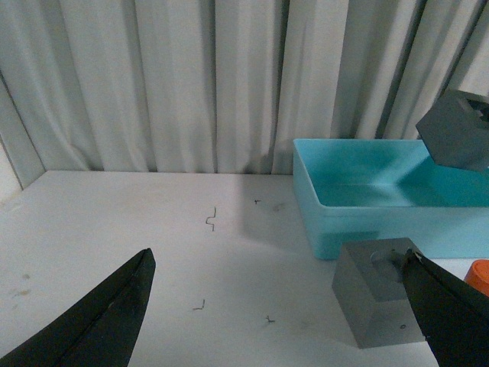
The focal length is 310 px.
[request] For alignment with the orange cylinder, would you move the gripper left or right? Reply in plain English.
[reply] Right!
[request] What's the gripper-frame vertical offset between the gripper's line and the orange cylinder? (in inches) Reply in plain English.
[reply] Offset is 7.0 inches down.
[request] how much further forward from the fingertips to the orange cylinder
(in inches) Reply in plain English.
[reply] It's 6.3 inches.
